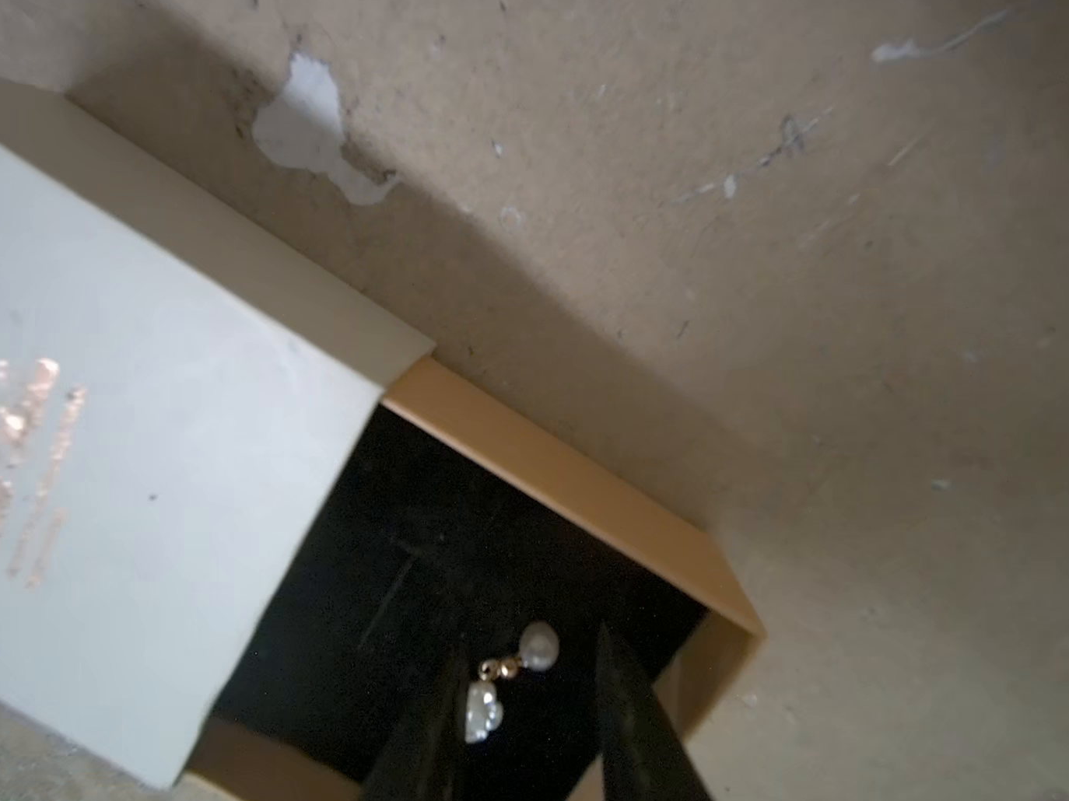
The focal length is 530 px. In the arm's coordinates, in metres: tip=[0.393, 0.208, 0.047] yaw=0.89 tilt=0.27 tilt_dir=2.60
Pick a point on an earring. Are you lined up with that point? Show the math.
Earring: at (535, 656)
Going straight down, the gripper lands at: (535, 632)
Offset right in the image ≈ 0.000 m
Offset up in the image ≈ -0.005 m
Image right, in the arm's axes = (cos(yaw), sin(yaw)) = (cos(0.89), sin(0.89)) = (0.629, 0.777)
Image up, in the arm's axes = (-sin(yaw), cos(yaw)) = (-0.777, 0.629)
Move = offset right × image right + offset up × image up = 0.000 × (0.629, 0.777) + (-0.005) × (-0.777, 0.629) = (0.004, -0.003) m
Goal = tip + move = (0.393, 0.208) + (0.004, -0.003) = (0.397, 0.205) m
Length of the move = √(0.004² + (-0.003)²) = 0.005 m
Lined up (within 0.02 m)? 0.005 < 0.02, so yes
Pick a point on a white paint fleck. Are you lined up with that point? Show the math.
White paint fleck: at (296, 125)
Going straight down, the gripper lands at: (535, 632)
Offset right in the image ≈ -0.051 m
Offset up in the image ≈ 0.093 m
Image right, in the arm's axes = (cos(yaw), sin(yaw)) = (cos(0.89), sin(0.89)) = (0.629, 0.777)
Image up, in the arm's axes = (-sin(yaw), cos(yaw)) = (-0.777, 0.629)
Move = offset right × image right + offset up × image up = -0.051 × (0.629, 0.777) + 0.093 × (-0.777, 0.629) = (-0.104, 0.019) m
Goal = tip + move = (0.393, 0.208) + (-0.104, 0.019) = (0.289, 0.227) m
Length of the move = √((-0.104)² + 0.019²) = 0.106 m
Lined up (within 0.02 m)? 0.106 ≥ 0.02, so no
